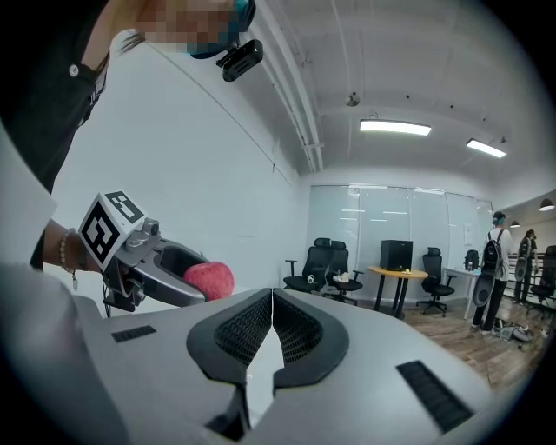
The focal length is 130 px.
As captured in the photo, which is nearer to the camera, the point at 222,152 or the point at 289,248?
the point at 222,152

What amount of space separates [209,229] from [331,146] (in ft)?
10.536

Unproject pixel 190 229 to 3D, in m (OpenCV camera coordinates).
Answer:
(-0.588, 0.049, 0.795)

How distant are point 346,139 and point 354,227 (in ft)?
6.829

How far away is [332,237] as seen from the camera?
8.616 ft

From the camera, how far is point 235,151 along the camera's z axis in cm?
112.8

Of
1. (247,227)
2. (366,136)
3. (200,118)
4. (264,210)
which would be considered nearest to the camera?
(200,118)

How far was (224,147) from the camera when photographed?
999mm

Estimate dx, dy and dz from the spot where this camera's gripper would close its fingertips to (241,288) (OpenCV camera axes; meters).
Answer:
(-0.227, 0.367, 0.668)

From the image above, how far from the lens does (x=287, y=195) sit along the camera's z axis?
2.326 meters

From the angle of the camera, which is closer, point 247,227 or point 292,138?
point 247,227

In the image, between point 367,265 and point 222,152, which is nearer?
point 222,152

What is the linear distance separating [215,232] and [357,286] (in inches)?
87.81

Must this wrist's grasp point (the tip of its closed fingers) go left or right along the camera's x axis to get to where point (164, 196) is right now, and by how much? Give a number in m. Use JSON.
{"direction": "left", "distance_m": 0.650}

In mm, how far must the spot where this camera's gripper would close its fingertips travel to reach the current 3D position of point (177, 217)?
865

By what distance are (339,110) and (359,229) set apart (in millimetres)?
2332

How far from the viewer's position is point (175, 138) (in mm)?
612

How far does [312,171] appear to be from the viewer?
2.866 metres

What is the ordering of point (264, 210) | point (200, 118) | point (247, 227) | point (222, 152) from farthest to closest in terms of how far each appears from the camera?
point (264, 210) > point (247, 227) > point (222, 152) > point (200, 118)

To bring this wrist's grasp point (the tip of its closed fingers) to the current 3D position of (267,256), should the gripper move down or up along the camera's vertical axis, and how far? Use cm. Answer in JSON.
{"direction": "down", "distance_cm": 42.3}

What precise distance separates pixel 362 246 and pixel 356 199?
0.985 meters

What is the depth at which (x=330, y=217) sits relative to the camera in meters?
2.677

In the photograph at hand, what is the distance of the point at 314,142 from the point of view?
1.908 meters

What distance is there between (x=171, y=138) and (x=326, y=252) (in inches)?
95.82

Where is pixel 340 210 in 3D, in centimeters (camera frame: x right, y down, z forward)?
(134.5, -25.2, 261.7)

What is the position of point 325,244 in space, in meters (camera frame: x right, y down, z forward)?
(0.833, 0.385, 2.194)

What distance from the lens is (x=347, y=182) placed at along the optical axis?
259.6cm
